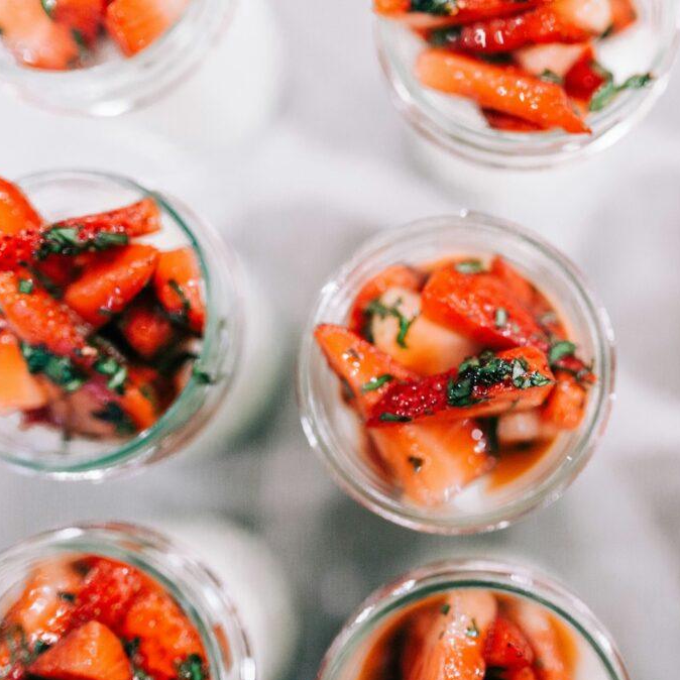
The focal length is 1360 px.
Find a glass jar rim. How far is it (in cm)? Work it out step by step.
Position in the image: (554, 477)
Endpoints: (397, 521), (527, 229)
Span in the image = √((527 − 397)² + (521 − 229)²) = 320 px
Real span ≈ 6.7 cm
Distance = focal length × real span / span in the image = 1360 × 6.7 / 320 = 28.5 cm
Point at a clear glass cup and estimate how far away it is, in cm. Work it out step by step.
Position in the image: (347, 427)
Endpoints: (375, 511), (534, 234)
Span in the image = √((534 − 375)² + (511 − 234)²) = 319 px
Real span ≈ 6.8 cm
Distance = focal length × real span / span in the image = 1360 × 6.8 / 319 = 29.0 cm
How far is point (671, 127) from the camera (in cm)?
33.3
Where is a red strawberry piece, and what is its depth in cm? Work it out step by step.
Position in the image: (469, 390)
Endpoints: (370, 412), (550, 372)
Span in the image = √((550 − 370)² + (412 − 372)²) = 184 px
Real span ≈ 3.6 cm
Distance = focal length × real span / span in the image = 1360 × 3.6 / 184 = 26.6 cm
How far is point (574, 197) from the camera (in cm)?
33.1
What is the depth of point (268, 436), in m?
0.325
